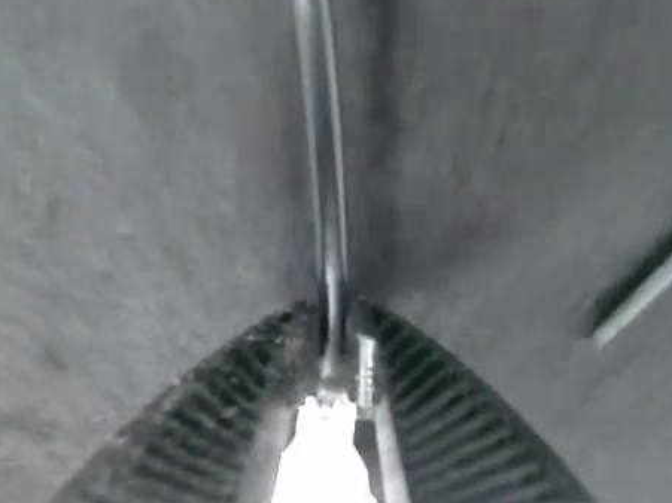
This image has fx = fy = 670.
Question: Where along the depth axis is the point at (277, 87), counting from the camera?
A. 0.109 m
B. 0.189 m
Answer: A.

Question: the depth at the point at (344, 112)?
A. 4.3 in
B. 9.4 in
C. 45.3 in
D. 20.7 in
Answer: A.

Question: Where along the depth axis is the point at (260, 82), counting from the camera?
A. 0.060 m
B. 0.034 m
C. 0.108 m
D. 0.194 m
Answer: C.

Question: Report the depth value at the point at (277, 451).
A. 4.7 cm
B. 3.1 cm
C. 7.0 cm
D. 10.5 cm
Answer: D.

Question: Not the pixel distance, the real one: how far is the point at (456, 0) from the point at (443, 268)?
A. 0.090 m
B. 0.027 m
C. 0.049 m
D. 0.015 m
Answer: C.

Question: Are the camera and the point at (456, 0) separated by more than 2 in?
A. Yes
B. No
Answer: A.

